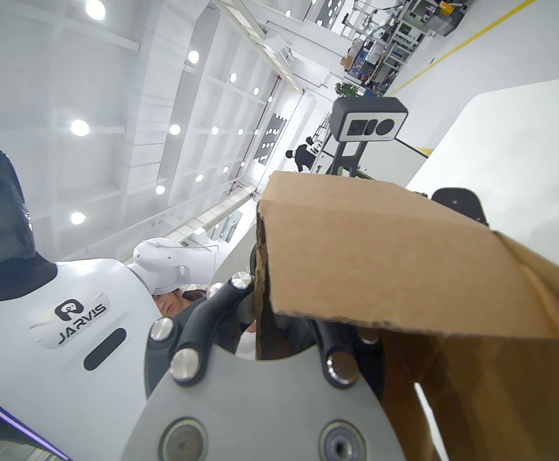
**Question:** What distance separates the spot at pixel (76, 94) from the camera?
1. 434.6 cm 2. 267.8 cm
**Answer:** 2. 267.8 cm

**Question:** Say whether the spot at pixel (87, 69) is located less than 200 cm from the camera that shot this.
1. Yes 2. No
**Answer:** 2. No

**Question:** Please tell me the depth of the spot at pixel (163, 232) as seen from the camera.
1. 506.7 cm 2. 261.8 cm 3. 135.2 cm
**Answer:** 1. 506.7 cm

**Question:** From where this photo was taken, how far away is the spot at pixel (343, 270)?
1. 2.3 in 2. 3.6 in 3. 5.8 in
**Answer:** 1. 2.3 in

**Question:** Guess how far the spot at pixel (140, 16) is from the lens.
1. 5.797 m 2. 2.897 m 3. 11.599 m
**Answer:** 2. 2.897 m

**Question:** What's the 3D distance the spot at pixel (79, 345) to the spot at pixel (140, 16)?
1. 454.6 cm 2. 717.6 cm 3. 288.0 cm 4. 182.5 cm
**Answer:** 1. 454.6 cm

